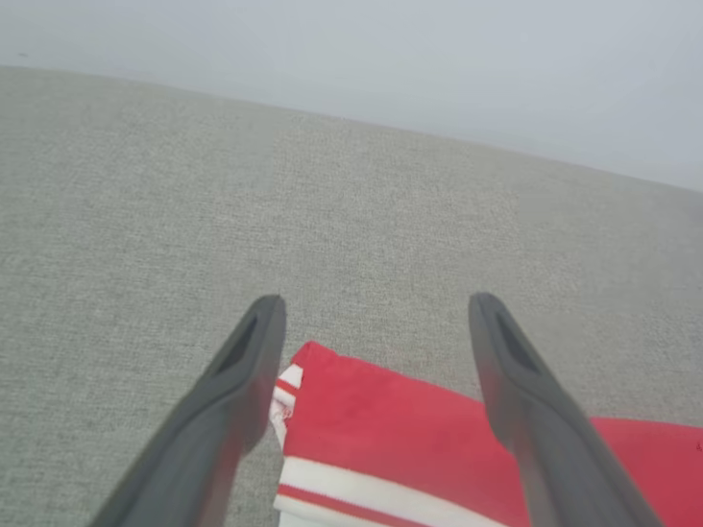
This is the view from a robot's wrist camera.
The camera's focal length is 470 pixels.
Compared with the point at (206, 255), is the point at (181, 430) closer to the camera? yes
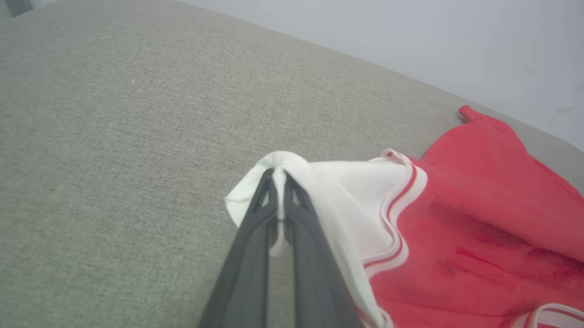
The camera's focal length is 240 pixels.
Compared with the point at (133, 173), is the point at (270, 108) closer to the camera? no
